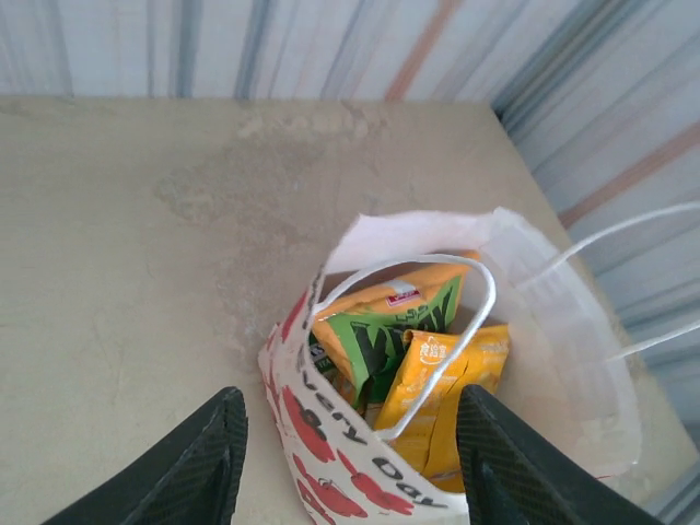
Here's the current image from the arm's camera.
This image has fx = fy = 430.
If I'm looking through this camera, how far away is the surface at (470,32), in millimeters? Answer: 659 millimeters
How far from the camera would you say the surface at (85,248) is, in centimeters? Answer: 43.1 centimeters
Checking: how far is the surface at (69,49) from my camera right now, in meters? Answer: 0.455 meters
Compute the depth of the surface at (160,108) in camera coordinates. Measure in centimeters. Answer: 54.4 centimeters
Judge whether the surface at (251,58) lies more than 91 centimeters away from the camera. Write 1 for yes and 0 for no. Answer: 0
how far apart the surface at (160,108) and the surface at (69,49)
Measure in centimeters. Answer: 11.2 centimeters
